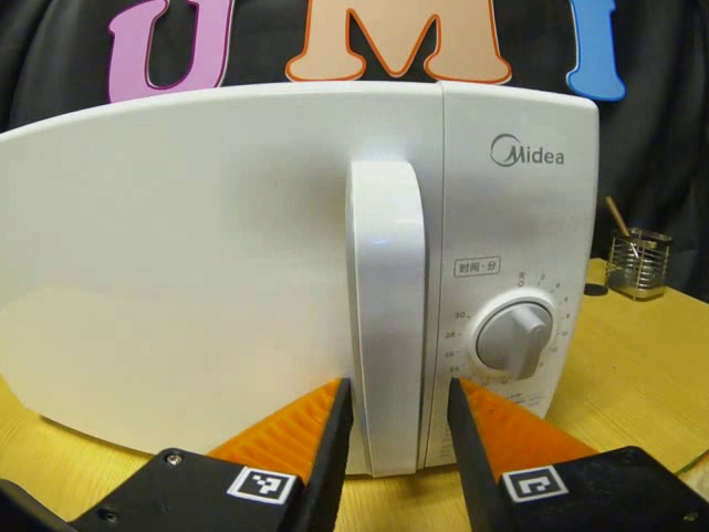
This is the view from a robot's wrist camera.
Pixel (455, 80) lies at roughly 0.433 m from the camera.
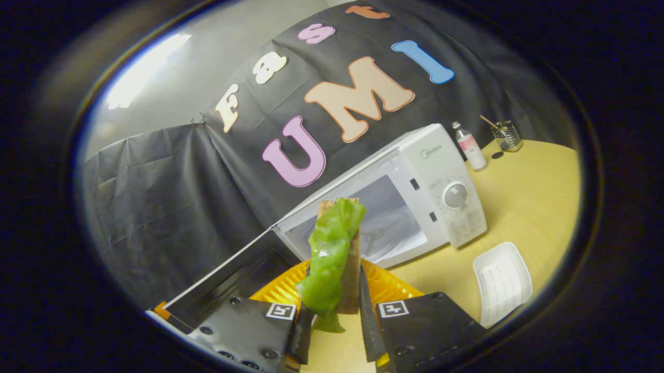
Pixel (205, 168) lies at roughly 0.762 m from the camera.
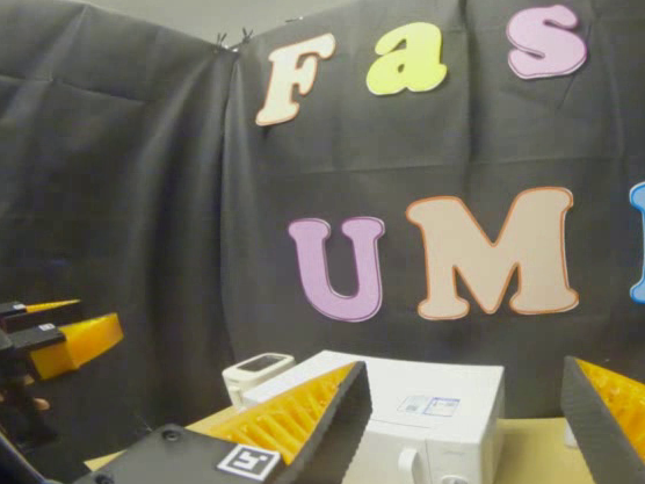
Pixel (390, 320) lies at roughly 0.895 m from the camera.
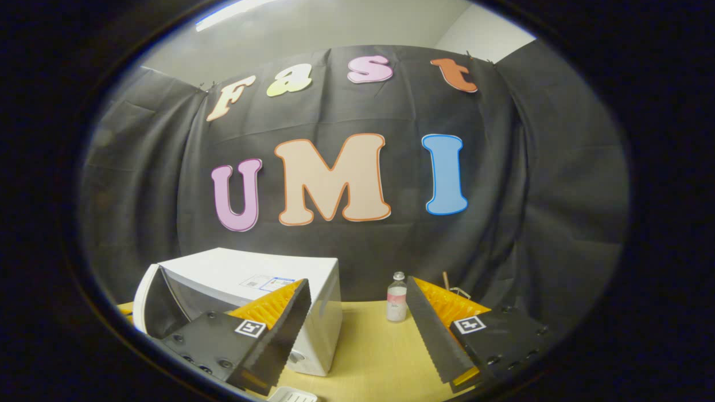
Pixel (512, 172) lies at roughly 0.555 m from the camera.
